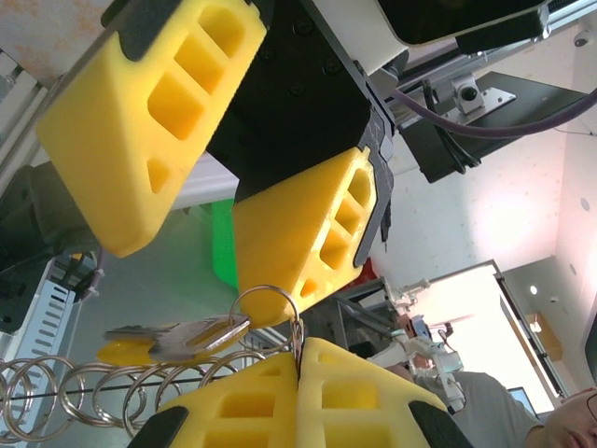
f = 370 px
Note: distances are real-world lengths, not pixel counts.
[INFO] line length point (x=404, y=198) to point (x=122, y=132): 399.9 cm
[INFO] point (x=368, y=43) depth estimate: 12.6 cm
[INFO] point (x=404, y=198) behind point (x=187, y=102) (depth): 379.5 cm
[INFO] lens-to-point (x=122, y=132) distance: 6.9 cm
